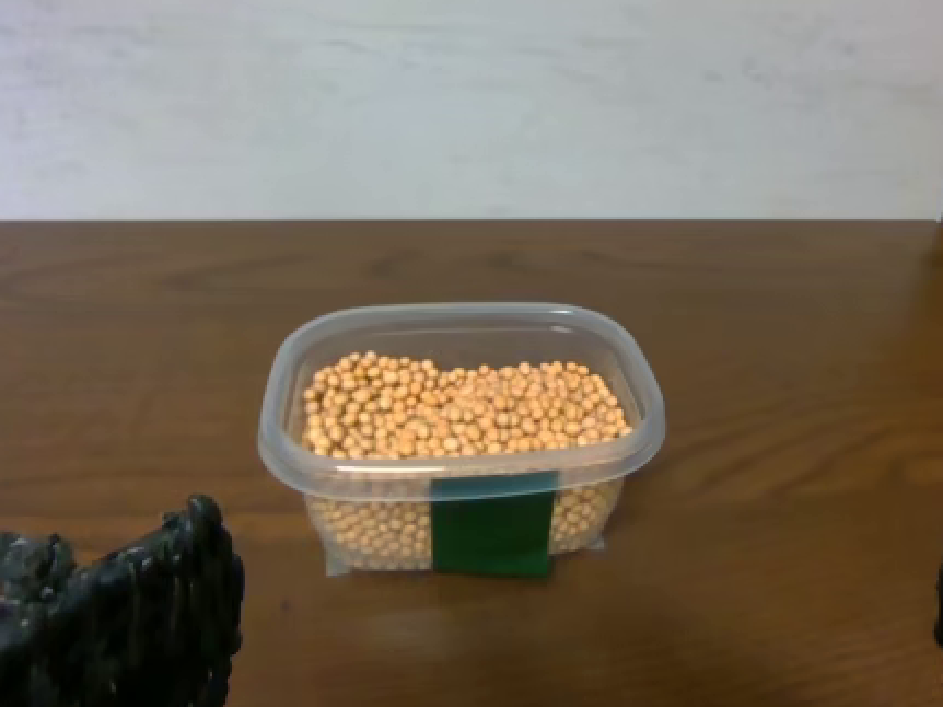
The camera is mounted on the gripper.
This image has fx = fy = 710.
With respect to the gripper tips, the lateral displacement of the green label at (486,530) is 35mm to the left.
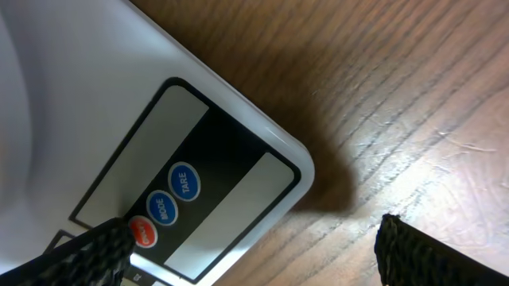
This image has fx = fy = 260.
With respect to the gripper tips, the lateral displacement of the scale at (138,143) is 37mm to the left.
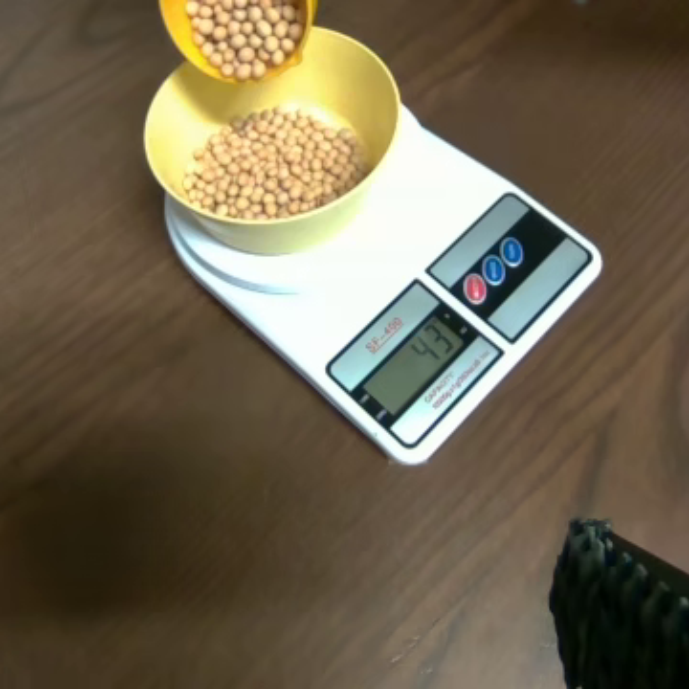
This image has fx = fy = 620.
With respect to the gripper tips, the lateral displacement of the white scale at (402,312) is 66mm to the right.
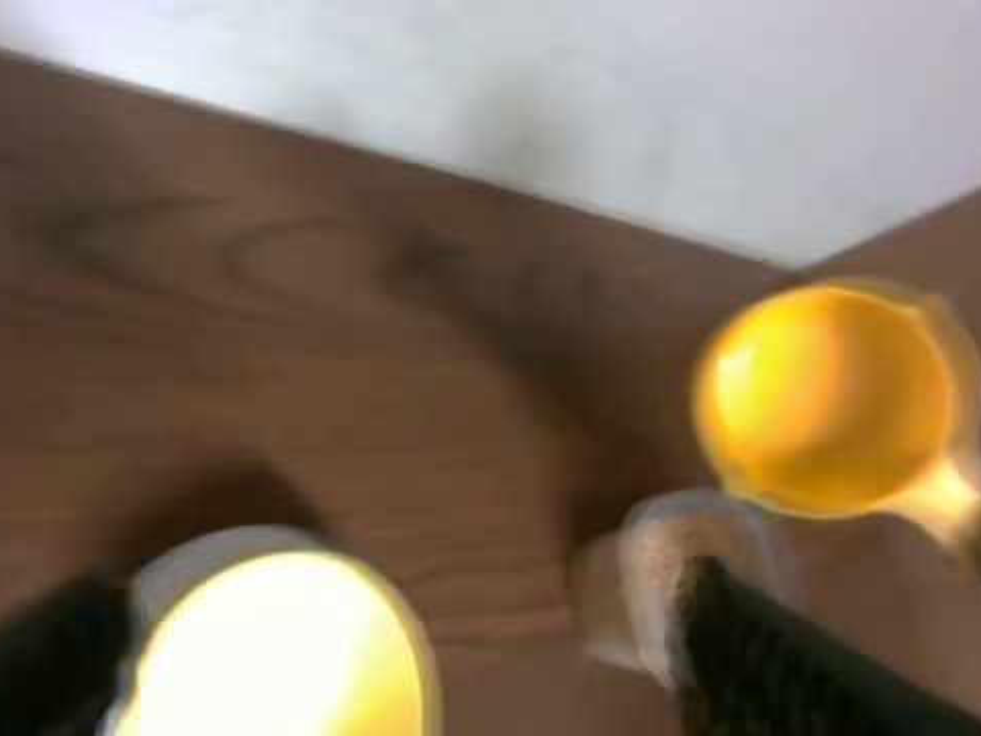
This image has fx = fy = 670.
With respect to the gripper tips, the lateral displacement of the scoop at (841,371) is 130mm to the right.
